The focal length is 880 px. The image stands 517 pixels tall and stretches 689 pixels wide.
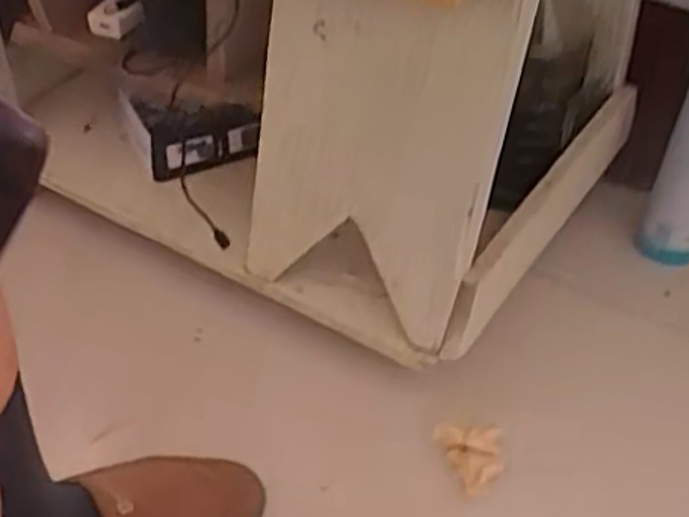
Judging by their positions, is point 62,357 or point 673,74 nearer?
point 62,357

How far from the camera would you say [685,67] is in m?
0.91

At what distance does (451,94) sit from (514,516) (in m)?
0.34

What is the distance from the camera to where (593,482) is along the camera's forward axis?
0.75 metres

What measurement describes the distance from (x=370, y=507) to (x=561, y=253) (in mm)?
339

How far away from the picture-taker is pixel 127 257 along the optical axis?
2.876 feet

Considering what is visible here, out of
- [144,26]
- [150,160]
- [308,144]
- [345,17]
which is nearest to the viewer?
[345,17]

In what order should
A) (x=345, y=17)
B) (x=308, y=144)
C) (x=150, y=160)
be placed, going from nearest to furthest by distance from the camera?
1. (x=345, y=17)
2. (x=308, y=144)
3. (x=150, y=160)

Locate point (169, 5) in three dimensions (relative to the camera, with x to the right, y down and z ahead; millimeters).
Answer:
(-161, -232, 795)

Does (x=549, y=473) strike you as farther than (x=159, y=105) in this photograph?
No

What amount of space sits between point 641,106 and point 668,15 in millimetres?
126

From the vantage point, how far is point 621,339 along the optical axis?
85.8 centimetres

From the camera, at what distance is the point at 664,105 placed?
0.95 metres

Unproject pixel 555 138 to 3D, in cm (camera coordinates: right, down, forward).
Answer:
(18.3, -10.6, 80.7)

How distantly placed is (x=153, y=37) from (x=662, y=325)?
55.1 centimetres

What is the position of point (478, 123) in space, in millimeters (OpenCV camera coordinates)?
(93, -96, 642)

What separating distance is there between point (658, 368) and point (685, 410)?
1.82 inches

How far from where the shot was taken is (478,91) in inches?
24.69

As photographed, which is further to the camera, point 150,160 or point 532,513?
point 150,160

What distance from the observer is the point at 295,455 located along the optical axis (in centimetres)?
77.2

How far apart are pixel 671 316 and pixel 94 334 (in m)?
0.56

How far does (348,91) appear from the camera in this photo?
26.72 inches

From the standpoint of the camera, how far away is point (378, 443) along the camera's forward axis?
775 millimetres
